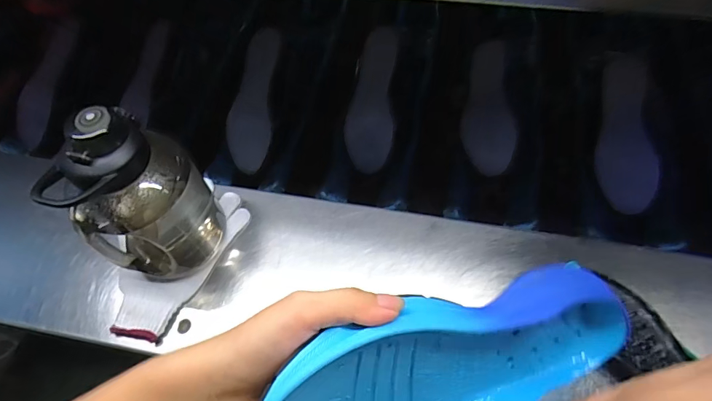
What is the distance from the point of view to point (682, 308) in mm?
476

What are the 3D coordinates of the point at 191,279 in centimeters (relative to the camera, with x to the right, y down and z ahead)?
(-20.6, 9.9, 51.9)

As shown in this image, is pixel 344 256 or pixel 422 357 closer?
pixel 422 357

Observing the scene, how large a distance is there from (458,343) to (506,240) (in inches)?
12.01

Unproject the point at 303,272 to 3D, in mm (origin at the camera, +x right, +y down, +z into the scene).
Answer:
(-66, 90, 523)

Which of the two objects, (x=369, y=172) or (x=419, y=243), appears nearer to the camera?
(x=419, y=243)

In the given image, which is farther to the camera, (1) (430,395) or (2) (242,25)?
(2) (242,25)

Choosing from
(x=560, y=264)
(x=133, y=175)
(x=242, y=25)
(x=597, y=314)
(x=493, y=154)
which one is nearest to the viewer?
(x=597, y=314)

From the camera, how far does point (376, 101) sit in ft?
2.154

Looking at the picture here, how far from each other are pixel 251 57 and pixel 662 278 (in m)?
0.652

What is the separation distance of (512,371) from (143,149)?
1.238 ft

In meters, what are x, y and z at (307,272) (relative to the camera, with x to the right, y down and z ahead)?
(-0.061, 0.090, 0.522)

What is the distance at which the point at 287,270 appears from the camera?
0.525 meters

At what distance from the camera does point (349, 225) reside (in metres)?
0.552

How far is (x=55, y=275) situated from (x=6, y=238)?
0.103m

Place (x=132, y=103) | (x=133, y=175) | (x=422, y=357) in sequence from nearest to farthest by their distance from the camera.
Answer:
(x=422, y=357), (x=133, y=175), (x=132, y=103)

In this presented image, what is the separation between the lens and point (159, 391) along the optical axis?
0.206 metres

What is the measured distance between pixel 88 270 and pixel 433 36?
690mm

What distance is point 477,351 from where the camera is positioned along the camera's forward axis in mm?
265

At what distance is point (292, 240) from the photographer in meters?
0.546

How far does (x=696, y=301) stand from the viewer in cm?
47.8

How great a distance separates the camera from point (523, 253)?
1.687 ft

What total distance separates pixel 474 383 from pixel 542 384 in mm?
61
